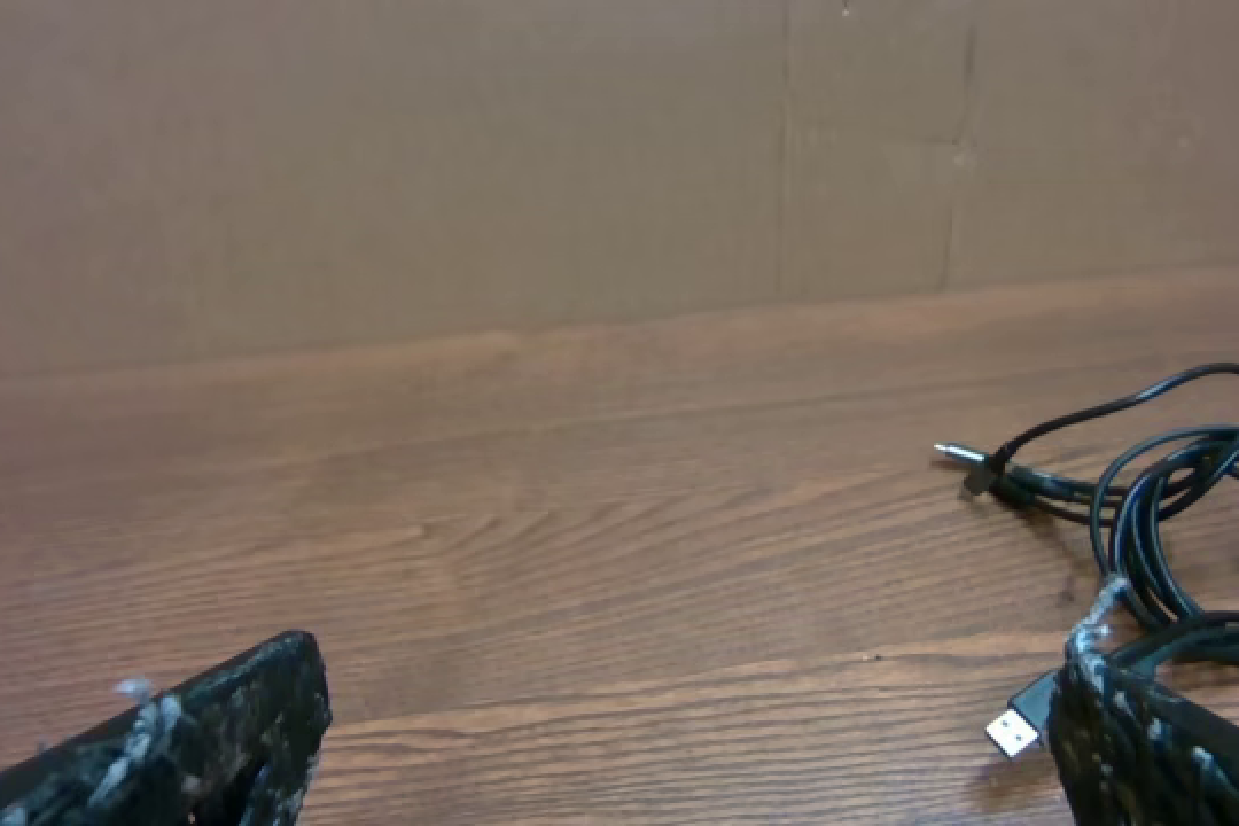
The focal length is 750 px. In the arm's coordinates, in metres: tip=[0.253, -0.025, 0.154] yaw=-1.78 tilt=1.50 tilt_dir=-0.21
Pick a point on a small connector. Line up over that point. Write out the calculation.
Small connector: at (1019, 726)
Going straight down, the gripper lands: below the picture
Gap right in the picture ≈ 0.101 m
Gap up in the picture ≈ 0.092 m
Picture right, in the arm's axes = (cos(yaw), sin(yaw)) = (cos(-1.78), sin(-1.78)) = (-0.208, -0.978)
Picture up, in the arm's axes = (-sin(yaw), cos(yaw)) = (0.978, -0.208)
Move = gap right × picture right + gap up × picture up = 0.101 × (-0.208, -0.978) + 0.092 × (0.978, -0.208) = (0.069, -0.118) m
Target = tip + move = (0.253, -0.025) + (0.069, -0.118) = (0.322, -0.143) m
Distance to move = √(0.069² + (-0.118)²) = 0.137 m
Lined up before moving (within 0.02 m)? 0.137 ≥ 0.02, so no
